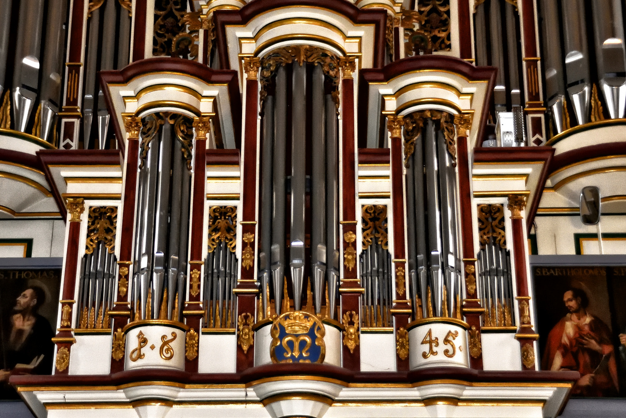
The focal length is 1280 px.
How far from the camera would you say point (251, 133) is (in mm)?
10705

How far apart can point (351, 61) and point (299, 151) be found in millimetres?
1052

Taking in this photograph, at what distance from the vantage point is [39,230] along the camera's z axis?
12.3 meters

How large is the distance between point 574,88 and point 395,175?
106 inches

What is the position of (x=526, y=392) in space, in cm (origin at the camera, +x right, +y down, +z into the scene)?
(163, 140, 981)

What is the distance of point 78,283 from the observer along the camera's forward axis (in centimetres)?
1075

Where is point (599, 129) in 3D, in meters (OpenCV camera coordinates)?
(2.63, -0.73, 11.78)

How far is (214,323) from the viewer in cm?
1021

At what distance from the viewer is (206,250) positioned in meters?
10.5

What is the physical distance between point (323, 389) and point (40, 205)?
13.5ft

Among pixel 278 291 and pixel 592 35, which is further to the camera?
pixel 592 35

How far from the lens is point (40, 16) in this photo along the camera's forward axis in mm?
12908

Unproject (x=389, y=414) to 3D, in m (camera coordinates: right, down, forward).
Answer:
(0.59, 1.58, 9.88)

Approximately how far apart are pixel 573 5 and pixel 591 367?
147 inches

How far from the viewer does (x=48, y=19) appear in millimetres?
12979

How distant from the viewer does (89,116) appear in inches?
503

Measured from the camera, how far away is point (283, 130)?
10675 mm

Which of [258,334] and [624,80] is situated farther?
[624,80]

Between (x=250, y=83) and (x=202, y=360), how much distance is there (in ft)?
8.03

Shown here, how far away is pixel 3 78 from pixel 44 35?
0.78 m
